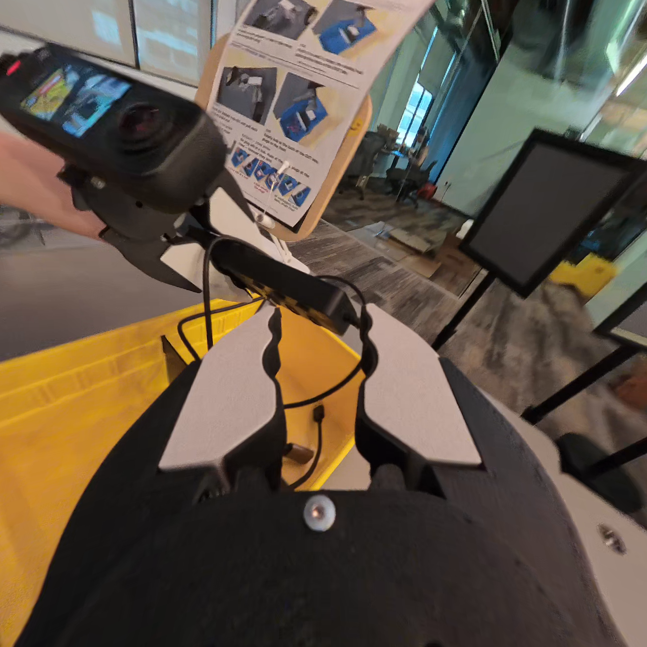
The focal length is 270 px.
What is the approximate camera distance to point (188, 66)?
103.03 inches

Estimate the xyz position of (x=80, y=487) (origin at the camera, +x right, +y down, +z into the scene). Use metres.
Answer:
(-0.206, 0.139, 0.230)

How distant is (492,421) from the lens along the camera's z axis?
0.236ft

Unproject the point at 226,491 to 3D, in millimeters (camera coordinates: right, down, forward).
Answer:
(-24, 41, 66)

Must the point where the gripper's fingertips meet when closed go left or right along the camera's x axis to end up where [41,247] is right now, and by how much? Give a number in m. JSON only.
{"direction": "left", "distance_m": 0.440}

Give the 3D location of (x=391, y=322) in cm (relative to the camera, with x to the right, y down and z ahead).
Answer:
(2.8, 0.0, 11.2)

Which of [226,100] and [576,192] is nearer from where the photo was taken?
[226,100]

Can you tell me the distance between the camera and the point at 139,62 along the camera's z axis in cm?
233.5

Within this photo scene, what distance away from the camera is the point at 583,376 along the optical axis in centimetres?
60.8

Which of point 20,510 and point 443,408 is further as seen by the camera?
point 20,510

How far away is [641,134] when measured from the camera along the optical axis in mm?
3741

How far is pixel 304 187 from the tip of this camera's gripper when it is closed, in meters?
0.328

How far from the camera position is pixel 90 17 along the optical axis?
2007mm

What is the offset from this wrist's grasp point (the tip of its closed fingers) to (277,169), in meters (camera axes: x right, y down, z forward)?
(-0.070, -0.235, 0.279)

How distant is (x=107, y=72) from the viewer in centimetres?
11.2

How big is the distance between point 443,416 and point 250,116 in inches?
21.11

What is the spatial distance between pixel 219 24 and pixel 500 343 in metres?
3.865

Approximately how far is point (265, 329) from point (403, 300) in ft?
7.400

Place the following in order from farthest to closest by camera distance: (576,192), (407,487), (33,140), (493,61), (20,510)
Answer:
(493,61), (576,192), (20,510), (33,140), (407,487)

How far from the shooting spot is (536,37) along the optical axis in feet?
14.404

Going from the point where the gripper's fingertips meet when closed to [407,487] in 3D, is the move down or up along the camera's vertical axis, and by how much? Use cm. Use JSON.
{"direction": "down", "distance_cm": 4.7}

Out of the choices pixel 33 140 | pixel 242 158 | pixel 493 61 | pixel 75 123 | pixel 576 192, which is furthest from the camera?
pixel 493 61

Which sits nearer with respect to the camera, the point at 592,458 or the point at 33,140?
the point at 33,140

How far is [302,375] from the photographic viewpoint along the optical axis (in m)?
0.371

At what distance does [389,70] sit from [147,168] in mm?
6572

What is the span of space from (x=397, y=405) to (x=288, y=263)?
55.3 centimetres

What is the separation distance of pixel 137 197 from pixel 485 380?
2.039 meters
